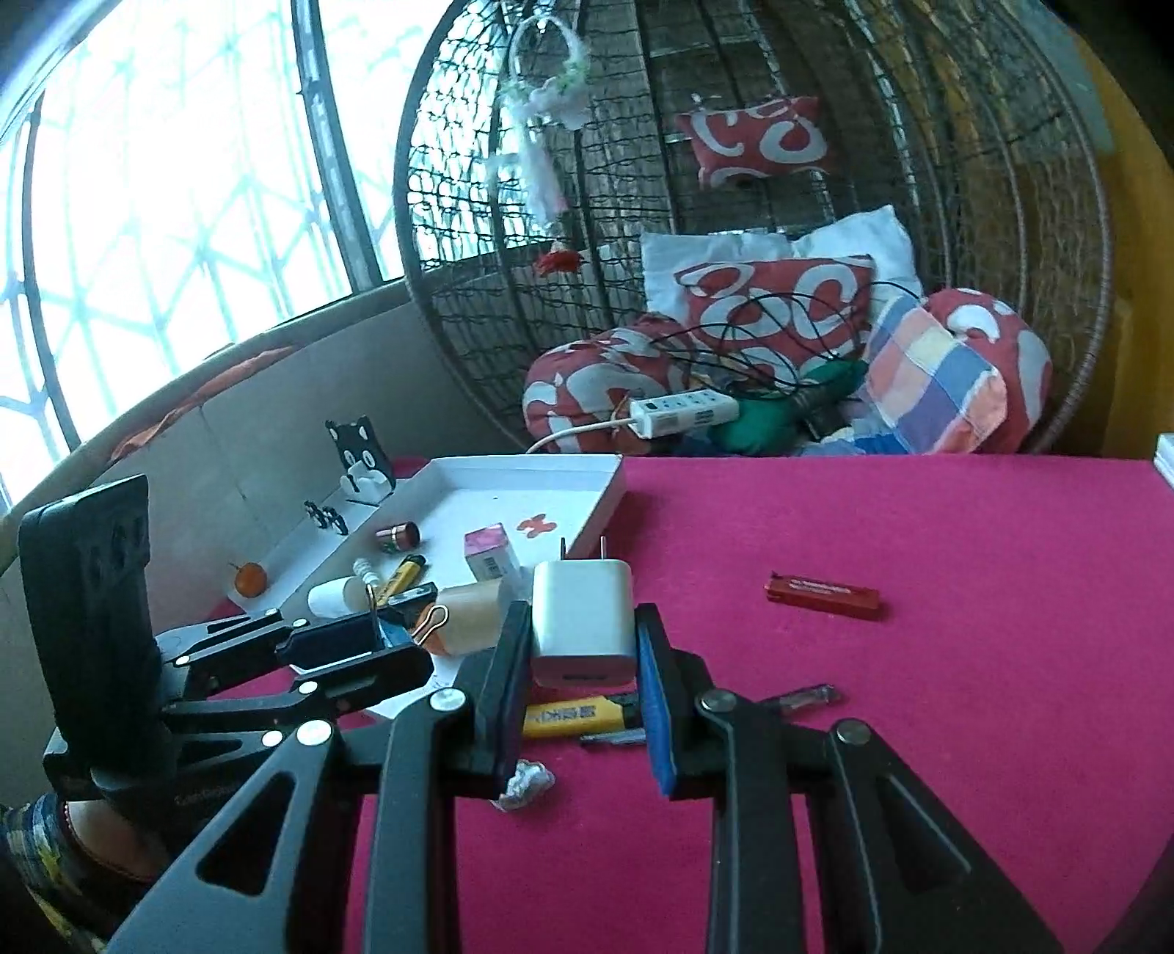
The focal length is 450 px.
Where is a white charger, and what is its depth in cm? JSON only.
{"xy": [585, 617], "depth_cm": 10.9}
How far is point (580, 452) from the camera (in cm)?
53.1
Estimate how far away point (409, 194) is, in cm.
52.3
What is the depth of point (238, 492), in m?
0.48
